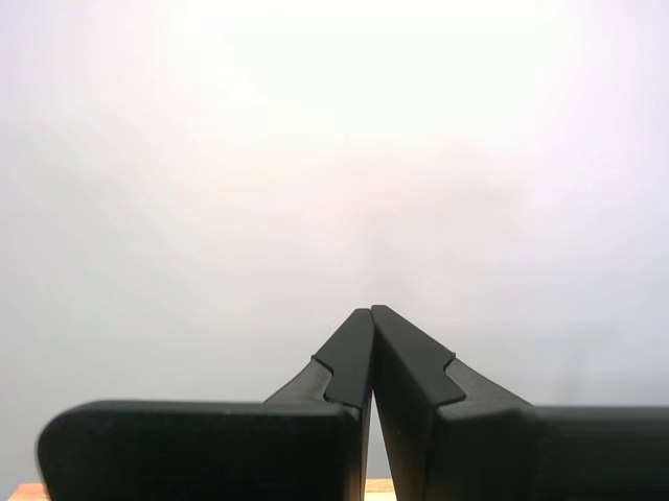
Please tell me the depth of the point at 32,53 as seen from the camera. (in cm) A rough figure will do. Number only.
82
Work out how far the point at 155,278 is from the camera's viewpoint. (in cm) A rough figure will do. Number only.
92
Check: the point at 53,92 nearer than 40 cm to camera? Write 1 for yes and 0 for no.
0
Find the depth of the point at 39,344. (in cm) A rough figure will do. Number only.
95
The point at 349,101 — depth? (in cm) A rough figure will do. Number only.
85
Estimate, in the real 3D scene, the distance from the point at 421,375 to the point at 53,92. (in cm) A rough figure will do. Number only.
102
